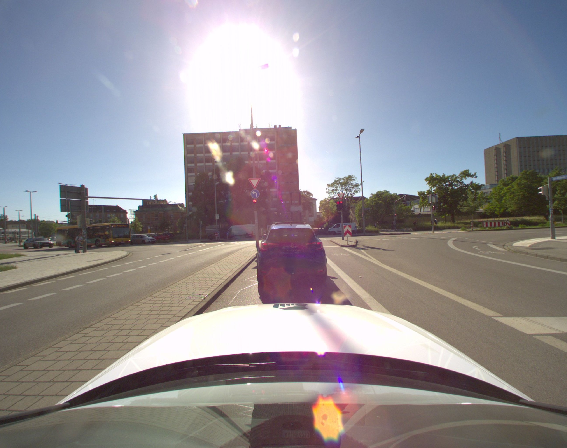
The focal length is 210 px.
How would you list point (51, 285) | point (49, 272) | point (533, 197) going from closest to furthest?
1. point (51, 285)
2. point (49, 272)
3. point (533, 197)

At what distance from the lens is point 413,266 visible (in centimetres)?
732

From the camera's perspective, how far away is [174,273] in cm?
703

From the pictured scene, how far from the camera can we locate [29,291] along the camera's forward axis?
5.97 metres

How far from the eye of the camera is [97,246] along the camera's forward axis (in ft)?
91.5

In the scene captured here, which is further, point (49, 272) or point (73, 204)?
point (73, 204)

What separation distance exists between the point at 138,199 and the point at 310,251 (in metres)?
26.9

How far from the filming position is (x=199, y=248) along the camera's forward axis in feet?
52.8

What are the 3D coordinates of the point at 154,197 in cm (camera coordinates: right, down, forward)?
(-1714, -324, 2732)

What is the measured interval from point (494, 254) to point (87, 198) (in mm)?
30268

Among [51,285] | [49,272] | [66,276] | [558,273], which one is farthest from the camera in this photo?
[49,272]

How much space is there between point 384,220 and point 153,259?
5509 cm

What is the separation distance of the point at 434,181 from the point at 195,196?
55.0 m

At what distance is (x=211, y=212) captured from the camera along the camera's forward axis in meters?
53.5

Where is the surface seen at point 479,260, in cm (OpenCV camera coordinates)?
(722, 141, 799)

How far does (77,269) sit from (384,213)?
174 ft

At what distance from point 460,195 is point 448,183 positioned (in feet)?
21.0

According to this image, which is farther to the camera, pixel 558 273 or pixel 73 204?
pixel 73 204

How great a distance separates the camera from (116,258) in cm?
1271

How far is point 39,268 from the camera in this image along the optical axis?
10.5 metres

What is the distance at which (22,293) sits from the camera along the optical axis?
5.85 m

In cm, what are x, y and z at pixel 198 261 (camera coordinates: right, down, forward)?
(-398, 169, 948)

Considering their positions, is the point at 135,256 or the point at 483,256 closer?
the point at 483,256
